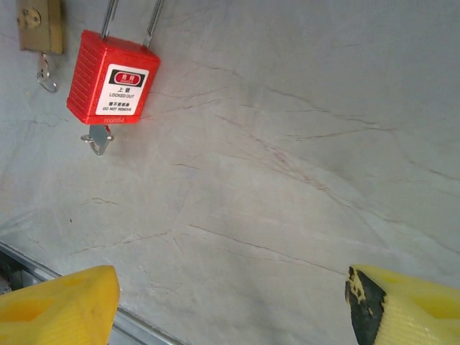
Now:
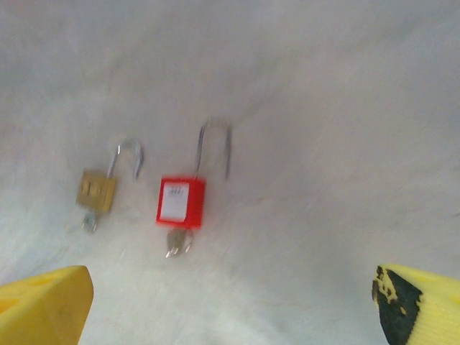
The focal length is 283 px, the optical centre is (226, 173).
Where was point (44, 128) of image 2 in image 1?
out of view
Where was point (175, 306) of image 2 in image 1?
[173, 167]
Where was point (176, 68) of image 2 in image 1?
out of view
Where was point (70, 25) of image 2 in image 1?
out of view
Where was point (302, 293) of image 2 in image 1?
[383, 105]
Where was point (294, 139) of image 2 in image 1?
out of view
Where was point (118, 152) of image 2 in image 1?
out of view
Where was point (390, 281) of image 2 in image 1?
on the gripper
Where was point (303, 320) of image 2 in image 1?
[385, 153]
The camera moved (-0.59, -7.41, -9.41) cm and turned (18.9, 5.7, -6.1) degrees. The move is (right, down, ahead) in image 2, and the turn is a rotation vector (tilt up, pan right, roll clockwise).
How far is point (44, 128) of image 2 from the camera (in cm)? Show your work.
In image 1: out of view, so can't triangulate
Depth by eye: about 39.4 cm
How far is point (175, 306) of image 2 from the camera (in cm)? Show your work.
In image 1: (173, 167)
Lens distortion: small
Corrected for the turn = (173, 167) rotated by (-18.9, -5.7, 6.1) degrees = (136, 256)
Disparity in y = 256 - 306 = -50 px
Pixels from centre = 256 - 173 = 83 px
Depth = (focal length * move down - pixels from centre * move ahead) / disparity = (283 * (-7.41) - 83 * (-9.41)) / (-50) = (-2097.03 - (-781.03)) / (-50) = -1316 / (-50) = 26.3 cm
